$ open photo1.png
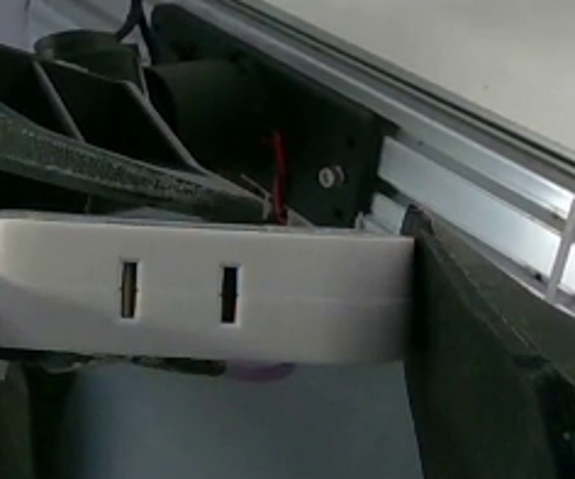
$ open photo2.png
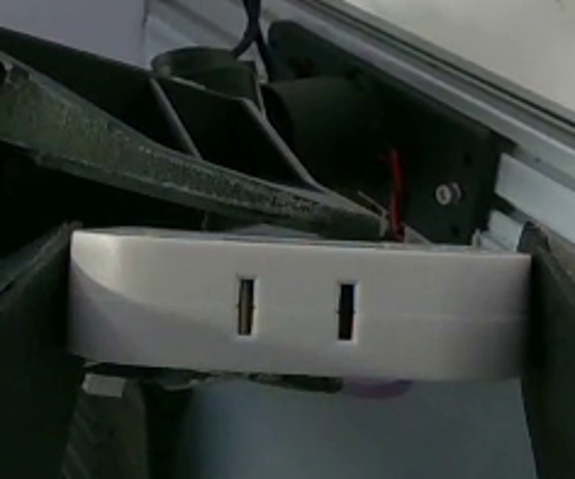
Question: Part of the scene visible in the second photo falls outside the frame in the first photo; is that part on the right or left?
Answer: left

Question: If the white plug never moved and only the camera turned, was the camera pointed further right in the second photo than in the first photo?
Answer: no

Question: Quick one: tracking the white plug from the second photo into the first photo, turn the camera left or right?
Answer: left

